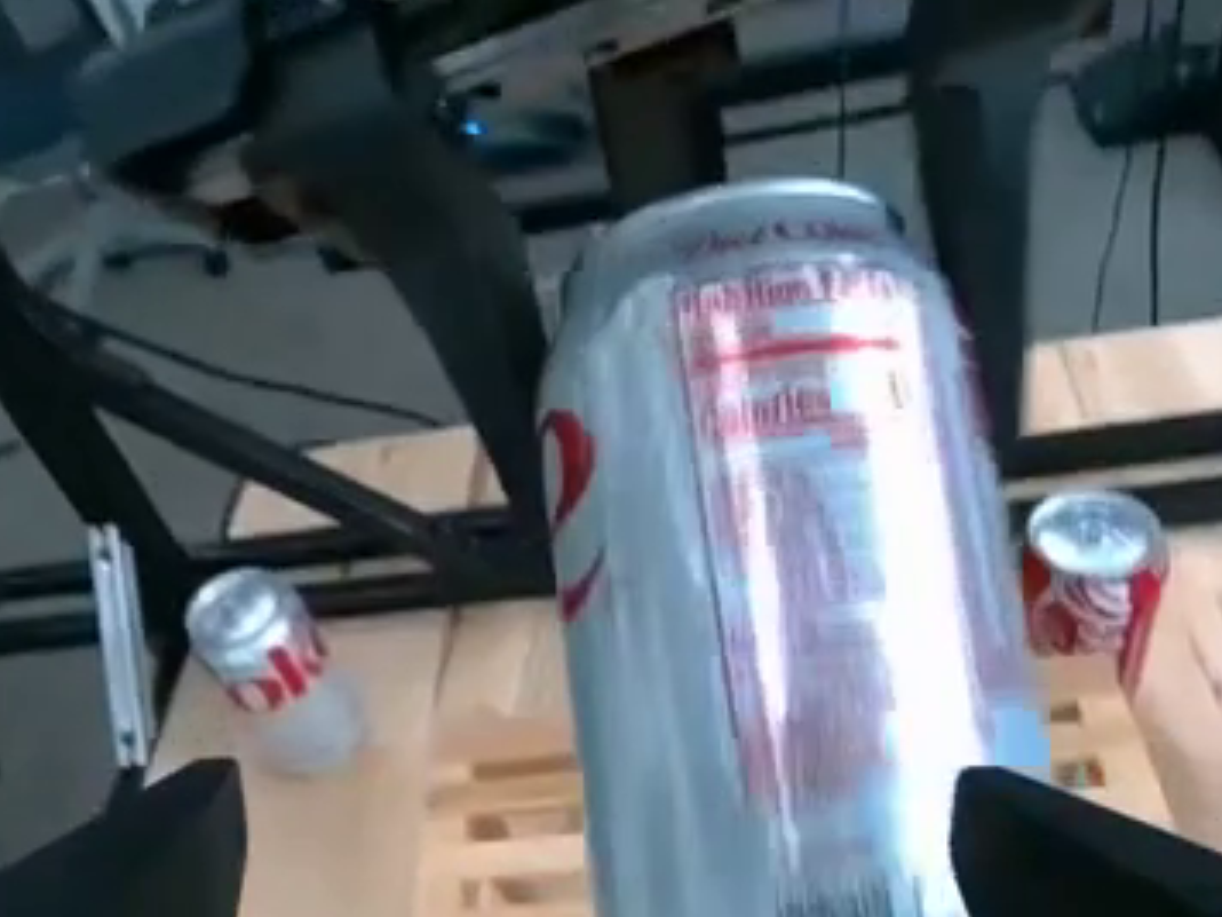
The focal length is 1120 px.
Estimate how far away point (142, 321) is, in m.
2.938
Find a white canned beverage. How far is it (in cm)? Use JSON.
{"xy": [252, 630], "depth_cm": 58.8}
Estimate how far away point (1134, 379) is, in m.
0.712
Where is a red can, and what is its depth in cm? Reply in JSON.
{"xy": [1093, 558], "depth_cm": 48.6}
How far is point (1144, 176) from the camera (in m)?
2.303
